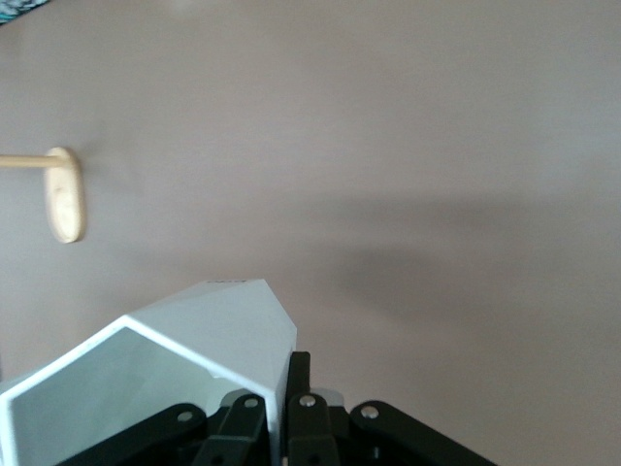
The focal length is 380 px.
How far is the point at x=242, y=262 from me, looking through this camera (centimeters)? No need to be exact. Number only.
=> 57
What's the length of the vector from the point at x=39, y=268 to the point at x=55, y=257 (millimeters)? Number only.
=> 123
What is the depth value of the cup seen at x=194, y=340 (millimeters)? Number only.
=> 124
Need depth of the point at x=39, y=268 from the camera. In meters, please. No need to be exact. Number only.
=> 1.03
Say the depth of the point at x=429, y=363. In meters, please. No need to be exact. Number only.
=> 0.42
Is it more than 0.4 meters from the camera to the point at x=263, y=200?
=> Yes
